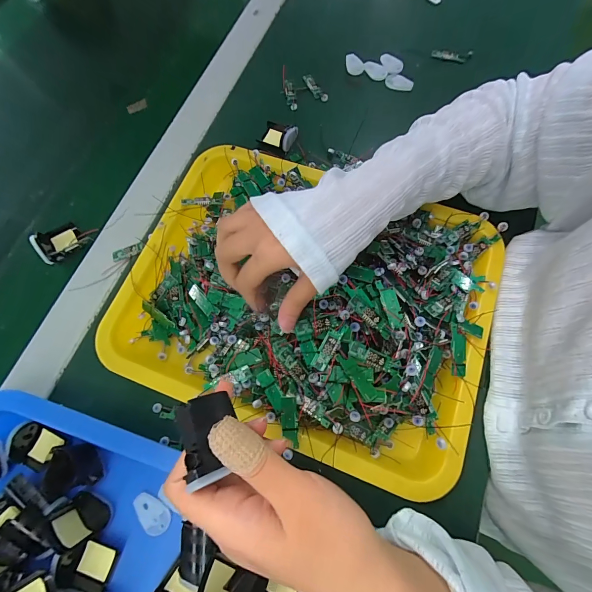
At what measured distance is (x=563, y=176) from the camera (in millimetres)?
238

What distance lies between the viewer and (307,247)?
0.207m

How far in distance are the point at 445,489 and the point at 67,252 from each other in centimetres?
43.3

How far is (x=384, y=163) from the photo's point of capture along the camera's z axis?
0.735 feet

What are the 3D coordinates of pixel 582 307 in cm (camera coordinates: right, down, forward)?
(20.2, 0.8, 22.0)

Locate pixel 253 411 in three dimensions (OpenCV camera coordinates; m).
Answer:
(-0.036, 0.096, 0.260)

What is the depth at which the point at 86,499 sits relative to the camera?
26.2 cm

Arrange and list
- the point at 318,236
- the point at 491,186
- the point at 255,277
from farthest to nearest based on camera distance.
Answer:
the point at 491,186 > the point at 255,277 > the point at 318,236

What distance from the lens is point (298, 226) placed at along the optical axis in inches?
8.15

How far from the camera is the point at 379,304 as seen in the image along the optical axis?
0.262 m

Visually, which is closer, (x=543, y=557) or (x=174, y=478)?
(x=174, y=478)

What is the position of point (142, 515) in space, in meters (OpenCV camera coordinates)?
(-0.128, 0.182, 0.259)

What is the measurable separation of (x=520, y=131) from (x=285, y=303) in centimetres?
23.5

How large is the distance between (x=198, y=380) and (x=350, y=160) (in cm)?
29.8

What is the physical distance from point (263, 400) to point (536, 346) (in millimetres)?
224

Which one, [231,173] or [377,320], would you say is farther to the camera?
[231,173]

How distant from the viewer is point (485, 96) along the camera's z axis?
0.260 m

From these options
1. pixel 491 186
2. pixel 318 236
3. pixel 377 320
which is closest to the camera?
pixel 318 236

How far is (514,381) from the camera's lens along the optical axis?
0.900ft

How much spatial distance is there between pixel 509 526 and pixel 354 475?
135 millimetres

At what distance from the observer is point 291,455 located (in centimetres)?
24.9

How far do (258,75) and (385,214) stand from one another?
32.7cm

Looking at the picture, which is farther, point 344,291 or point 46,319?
point 46,319
